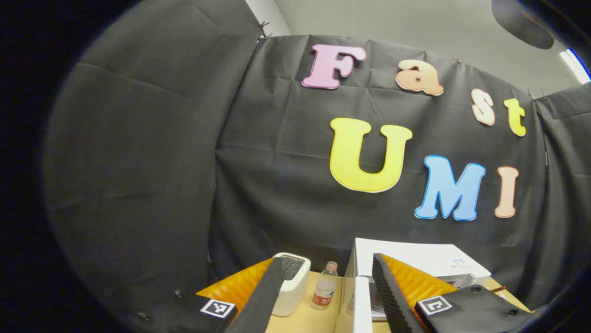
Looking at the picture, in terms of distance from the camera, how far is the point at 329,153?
2.624 feet

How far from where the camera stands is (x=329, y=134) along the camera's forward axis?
32.05 inches

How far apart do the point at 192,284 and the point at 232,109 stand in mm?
1009

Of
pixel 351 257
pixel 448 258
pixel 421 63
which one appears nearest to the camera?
pixel 448 258

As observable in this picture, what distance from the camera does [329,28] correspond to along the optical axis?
1.82 m

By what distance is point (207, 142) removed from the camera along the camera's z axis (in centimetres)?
77.1

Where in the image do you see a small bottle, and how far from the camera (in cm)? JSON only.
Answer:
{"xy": [324, 291], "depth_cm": 48.8}

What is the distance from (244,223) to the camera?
0.83 meters

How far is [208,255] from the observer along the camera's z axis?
0.87 m

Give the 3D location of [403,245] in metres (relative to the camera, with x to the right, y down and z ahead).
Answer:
(0.385, 0.333, 0.566)

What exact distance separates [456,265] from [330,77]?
41.79 inches

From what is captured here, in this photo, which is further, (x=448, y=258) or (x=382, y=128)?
(x=382, y=128)

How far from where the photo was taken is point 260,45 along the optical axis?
942mm

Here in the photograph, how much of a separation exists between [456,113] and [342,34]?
203.7 cm

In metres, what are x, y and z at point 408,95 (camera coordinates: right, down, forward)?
(0.529, -0.400, 0.750)

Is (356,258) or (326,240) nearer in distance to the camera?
(356,258)

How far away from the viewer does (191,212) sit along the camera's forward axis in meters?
0.71

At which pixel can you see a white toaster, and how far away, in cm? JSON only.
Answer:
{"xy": [291, 282], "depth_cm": 45.4}

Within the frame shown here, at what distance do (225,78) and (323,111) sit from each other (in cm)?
52.1
